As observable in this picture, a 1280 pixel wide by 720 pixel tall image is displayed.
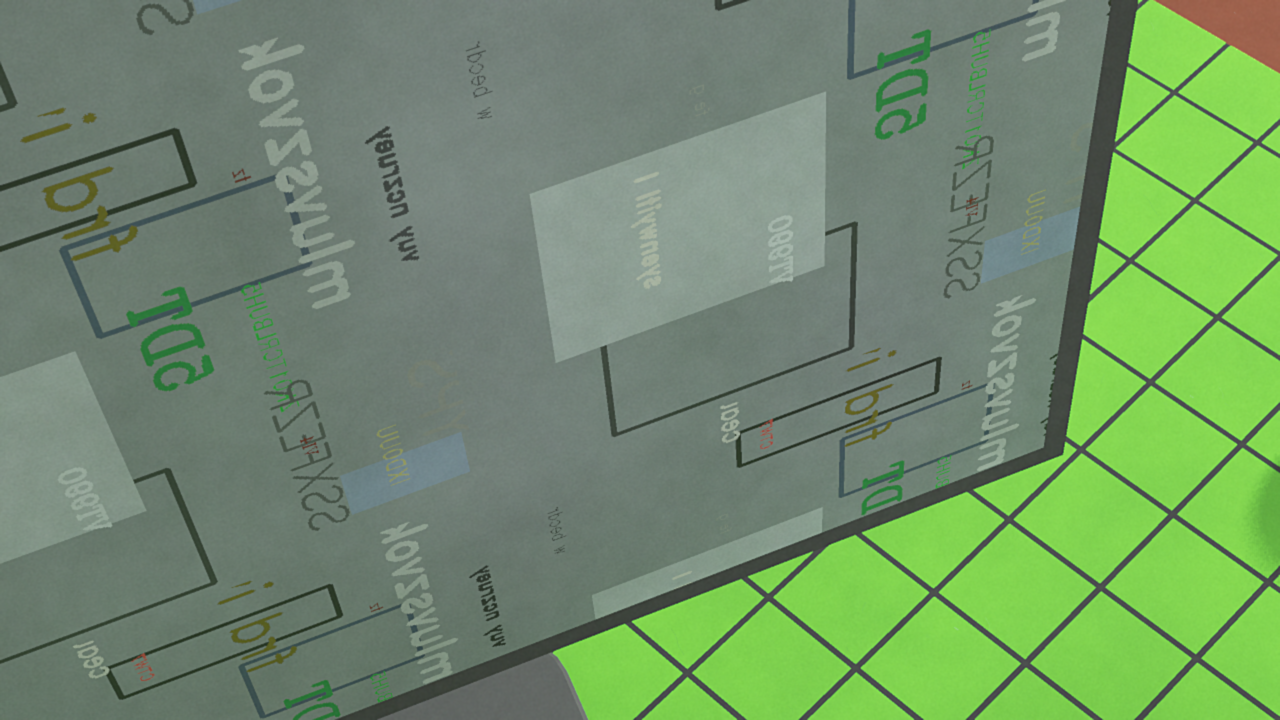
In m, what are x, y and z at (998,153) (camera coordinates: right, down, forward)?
(0.100, -0.058, 0.621)

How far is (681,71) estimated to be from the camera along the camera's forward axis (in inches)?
21.45

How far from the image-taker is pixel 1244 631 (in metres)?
0.885

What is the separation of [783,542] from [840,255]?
14.3cm

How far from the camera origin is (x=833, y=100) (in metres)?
0.576

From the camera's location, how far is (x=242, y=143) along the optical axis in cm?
50.6

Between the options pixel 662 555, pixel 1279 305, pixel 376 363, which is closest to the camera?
pixel 376 363

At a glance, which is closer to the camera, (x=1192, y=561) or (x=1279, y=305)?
(x=1192, y=561)

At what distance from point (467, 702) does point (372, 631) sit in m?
0.200

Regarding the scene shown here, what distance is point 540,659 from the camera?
0.886 metres

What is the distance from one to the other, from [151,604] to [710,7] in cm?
23.8

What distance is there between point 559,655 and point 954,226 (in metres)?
0.326

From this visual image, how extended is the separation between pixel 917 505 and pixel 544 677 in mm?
196

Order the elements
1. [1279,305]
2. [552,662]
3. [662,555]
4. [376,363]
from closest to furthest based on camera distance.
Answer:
[376,363] → [662,555] → [552,662] → [1279,305]

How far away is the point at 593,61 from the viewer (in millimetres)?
530

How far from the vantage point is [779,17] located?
0.544m

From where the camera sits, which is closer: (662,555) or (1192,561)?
(662,555)

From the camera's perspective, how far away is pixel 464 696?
878 millimetres

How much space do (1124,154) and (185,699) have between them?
550 mm

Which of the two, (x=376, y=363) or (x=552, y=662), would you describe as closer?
(x=376, y=363)

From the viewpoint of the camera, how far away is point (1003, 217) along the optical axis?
2.119 feet

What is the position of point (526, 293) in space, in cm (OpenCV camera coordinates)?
(-3.0, -1.8, 58.7)

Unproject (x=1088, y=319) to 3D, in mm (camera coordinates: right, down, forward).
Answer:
(197, -18, 980)
